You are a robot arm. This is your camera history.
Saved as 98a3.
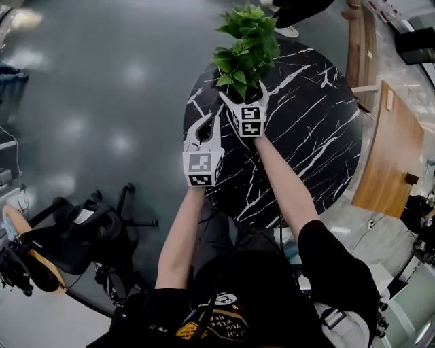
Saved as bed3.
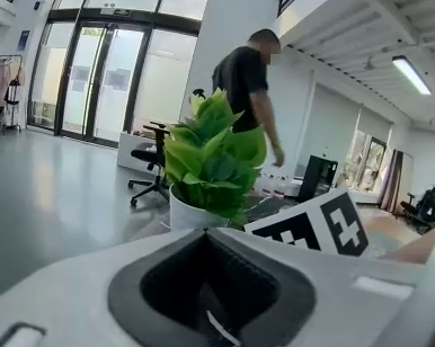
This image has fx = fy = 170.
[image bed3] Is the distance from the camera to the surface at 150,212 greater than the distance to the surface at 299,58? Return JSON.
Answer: {"value": false}
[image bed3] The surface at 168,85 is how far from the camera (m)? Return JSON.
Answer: {"value_m": 2.79}
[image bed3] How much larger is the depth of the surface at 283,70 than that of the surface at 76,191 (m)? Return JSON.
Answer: {"value_m": 1.25}
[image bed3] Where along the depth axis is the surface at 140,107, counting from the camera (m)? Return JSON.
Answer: {"value_m": 2.81}
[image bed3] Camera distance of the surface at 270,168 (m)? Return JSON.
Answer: {"value_m": 3.20}
